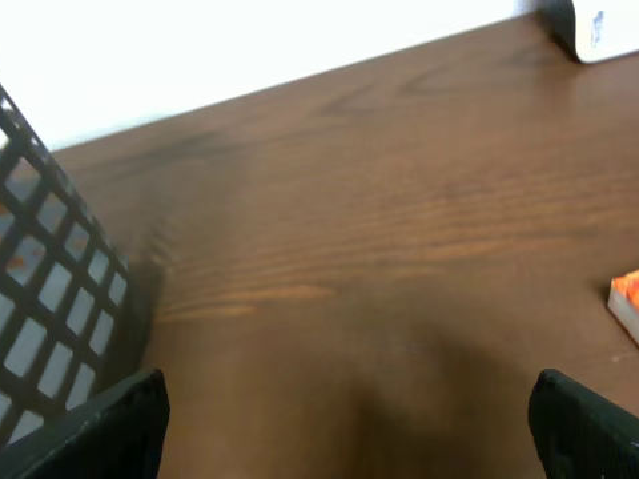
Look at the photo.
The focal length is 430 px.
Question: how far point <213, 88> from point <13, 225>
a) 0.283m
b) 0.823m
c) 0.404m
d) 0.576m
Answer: c

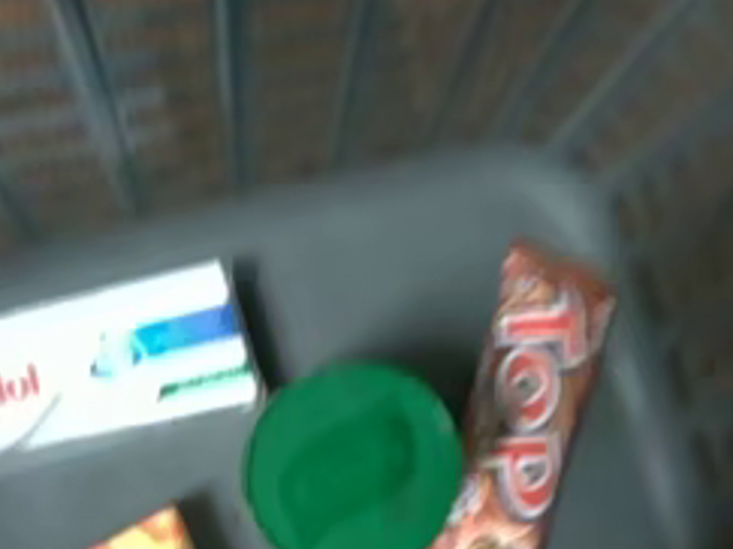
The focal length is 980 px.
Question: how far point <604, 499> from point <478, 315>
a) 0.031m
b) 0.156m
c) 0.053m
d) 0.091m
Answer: d

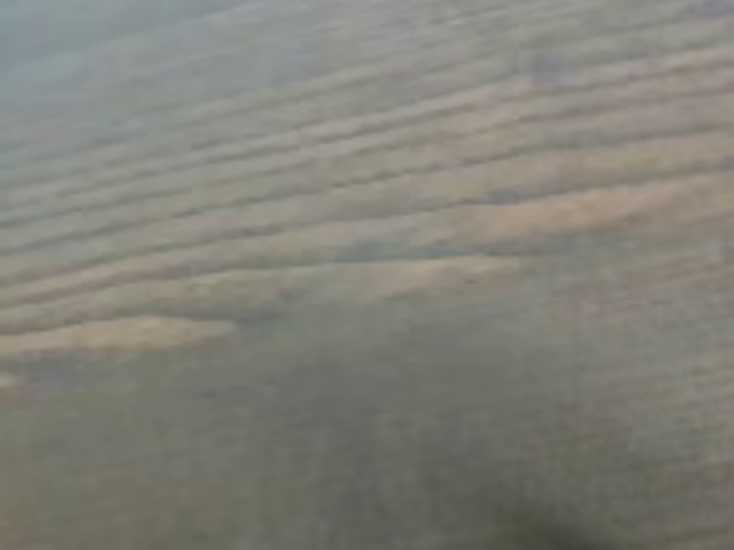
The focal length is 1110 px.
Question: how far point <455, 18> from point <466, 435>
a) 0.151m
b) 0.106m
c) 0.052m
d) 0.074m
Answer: a

